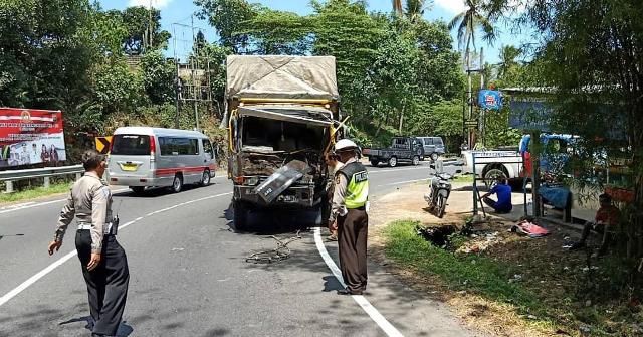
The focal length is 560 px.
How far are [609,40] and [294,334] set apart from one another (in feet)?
15.0

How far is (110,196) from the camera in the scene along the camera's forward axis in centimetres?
493

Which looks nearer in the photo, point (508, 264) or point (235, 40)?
point (508, 264)

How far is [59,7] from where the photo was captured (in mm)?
24969

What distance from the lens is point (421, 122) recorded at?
4928 centimetres

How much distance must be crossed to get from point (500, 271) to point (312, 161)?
4860 millimetres

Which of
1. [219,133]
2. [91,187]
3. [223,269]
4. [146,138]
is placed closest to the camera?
[91,187]

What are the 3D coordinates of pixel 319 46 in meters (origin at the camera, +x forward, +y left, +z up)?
(36.88, 0.10, 7.94)

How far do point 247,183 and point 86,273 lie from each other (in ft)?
20.4

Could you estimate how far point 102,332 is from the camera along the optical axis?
4.81m

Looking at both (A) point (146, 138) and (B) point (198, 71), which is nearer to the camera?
(A) point (146, 138)

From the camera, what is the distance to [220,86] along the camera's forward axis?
38.6 metres

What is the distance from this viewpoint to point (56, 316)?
5727mm

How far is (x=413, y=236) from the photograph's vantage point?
11.1 metres

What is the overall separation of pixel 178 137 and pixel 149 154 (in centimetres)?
219

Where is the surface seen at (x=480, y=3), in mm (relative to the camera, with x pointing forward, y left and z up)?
(7461, -2103, 2176)

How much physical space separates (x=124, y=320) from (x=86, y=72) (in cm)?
2763

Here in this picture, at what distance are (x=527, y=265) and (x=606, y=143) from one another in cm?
321

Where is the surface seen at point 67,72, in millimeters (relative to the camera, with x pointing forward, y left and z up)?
(27875, 12519, 4710)

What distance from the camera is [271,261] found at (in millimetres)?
8578

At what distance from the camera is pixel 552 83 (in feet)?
22.0

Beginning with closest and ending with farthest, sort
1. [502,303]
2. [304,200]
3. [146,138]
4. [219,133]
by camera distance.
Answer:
[502,303] → [304,200] → [146,138] → [219,133]

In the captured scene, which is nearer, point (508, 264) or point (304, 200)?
point (508, 264)
